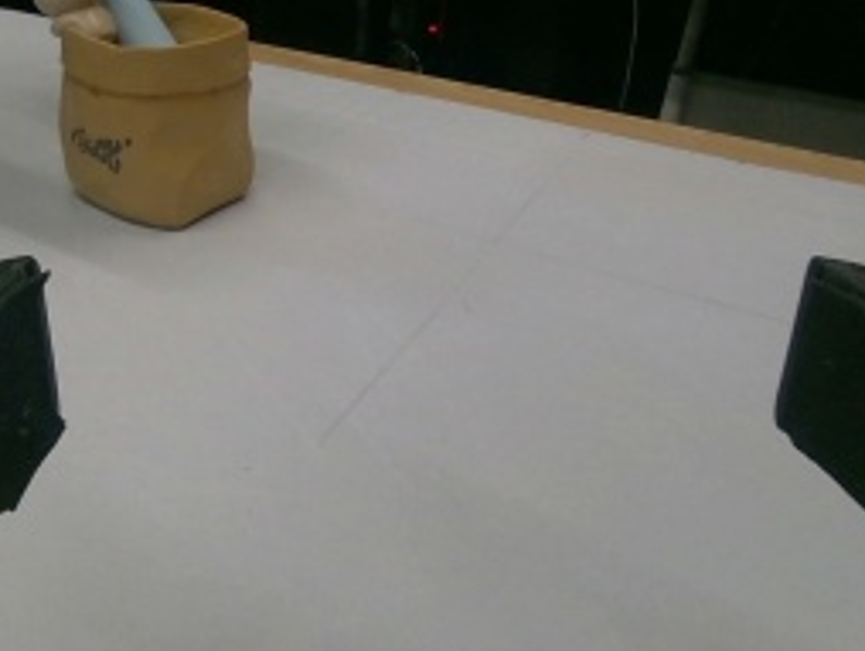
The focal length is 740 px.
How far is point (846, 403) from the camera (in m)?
0.081
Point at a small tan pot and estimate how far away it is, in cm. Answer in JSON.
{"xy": [154, 100], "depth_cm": 28.1}
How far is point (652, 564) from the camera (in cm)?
17.9
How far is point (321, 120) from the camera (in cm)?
42.7
